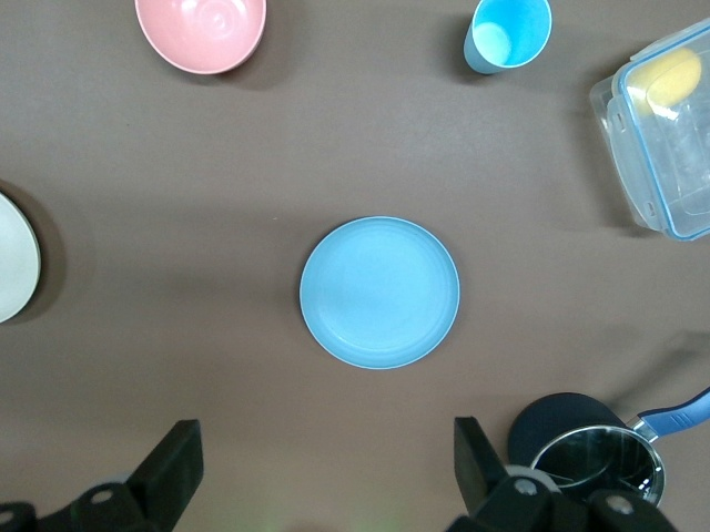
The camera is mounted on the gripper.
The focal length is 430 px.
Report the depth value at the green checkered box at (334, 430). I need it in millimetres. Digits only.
no green checkered box in view
Need depth of point (464, 224) from the camera. I need it in millimetres. Digits only.
541
If I drew a straight line from point (144, 67) to the blue plate at (379, 292), how long would it be in millimetres? Digits only.
394
